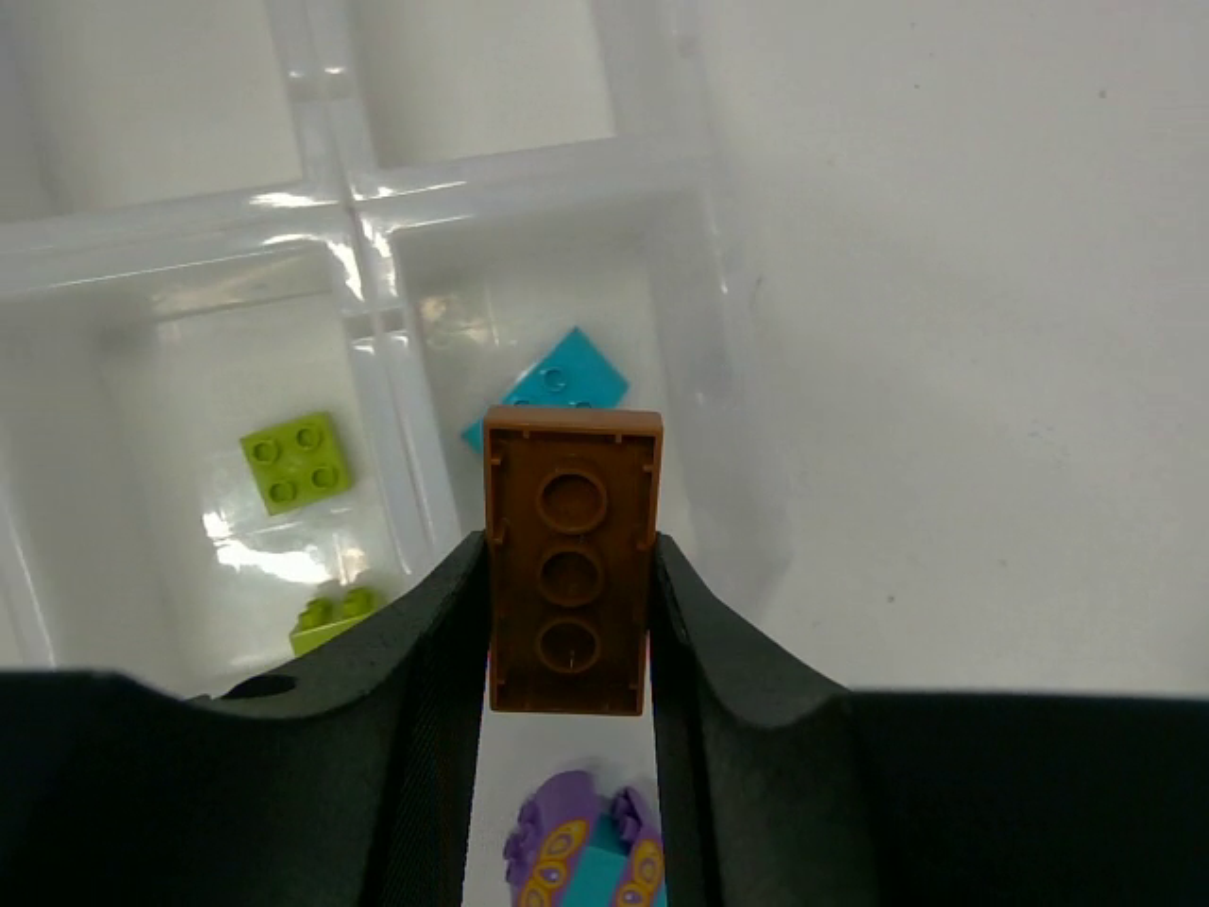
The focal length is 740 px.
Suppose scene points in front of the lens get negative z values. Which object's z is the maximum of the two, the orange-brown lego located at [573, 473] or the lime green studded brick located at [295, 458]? the orange-brown lego
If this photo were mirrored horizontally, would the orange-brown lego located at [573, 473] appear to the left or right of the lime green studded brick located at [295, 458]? left
